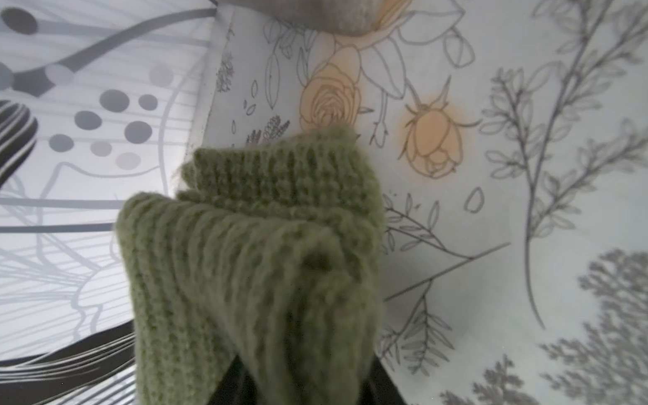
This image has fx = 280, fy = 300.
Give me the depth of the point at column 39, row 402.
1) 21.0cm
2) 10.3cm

1)

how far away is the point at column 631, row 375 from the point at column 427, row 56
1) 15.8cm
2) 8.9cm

2)

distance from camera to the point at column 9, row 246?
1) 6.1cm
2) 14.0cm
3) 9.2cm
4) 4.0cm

2)

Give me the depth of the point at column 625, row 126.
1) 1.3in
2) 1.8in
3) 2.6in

3)

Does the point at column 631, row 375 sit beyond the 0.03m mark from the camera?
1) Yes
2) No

1)

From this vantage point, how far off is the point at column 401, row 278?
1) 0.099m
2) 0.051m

1)

